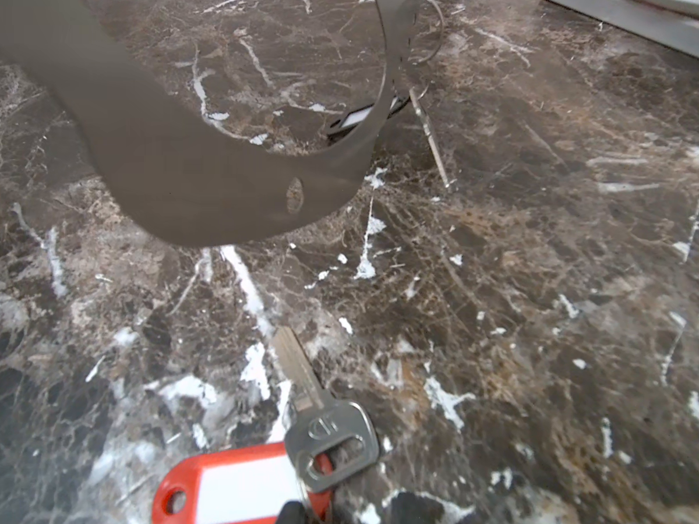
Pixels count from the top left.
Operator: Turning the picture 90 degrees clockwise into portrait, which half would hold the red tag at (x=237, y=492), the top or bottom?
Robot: top
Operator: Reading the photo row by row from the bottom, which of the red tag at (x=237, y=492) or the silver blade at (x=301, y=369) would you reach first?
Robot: the red tag
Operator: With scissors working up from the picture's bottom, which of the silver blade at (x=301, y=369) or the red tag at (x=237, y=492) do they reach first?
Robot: the red tag
